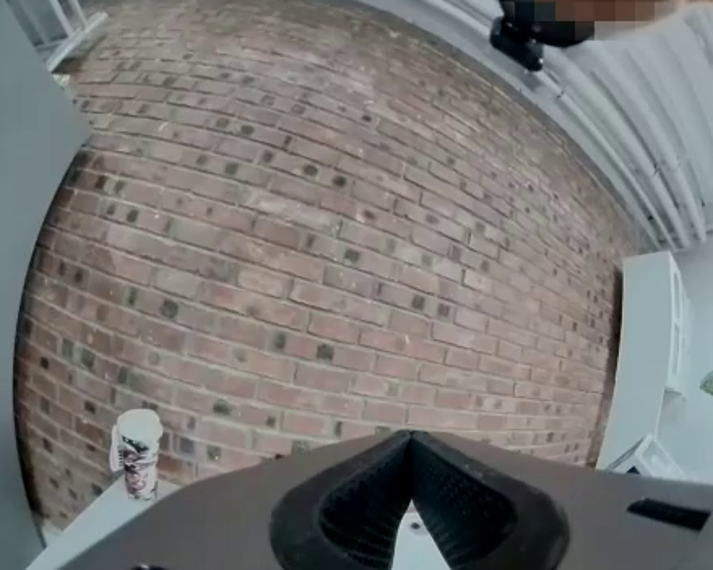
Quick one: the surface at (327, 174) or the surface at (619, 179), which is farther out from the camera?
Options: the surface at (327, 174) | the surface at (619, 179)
the surface at (619, 179)
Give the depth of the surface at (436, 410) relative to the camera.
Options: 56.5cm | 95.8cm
56.5cm
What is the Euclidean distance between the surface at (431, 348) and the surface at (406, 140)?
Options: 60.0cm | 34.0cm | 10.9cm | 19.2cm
60.0cm
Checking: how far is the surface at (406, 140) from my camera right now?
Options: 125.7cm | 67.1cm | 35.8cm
67.1cm
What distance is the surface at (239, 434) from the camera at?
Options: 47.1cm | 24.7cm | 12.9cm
47.1cm
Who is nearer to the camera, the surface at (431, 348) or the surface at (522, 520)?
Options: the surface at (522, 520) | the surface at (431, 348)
the surface at (522, 520)
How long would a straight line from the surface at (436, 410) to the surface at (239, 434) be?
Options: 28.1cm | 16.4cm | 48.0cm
48.0cm
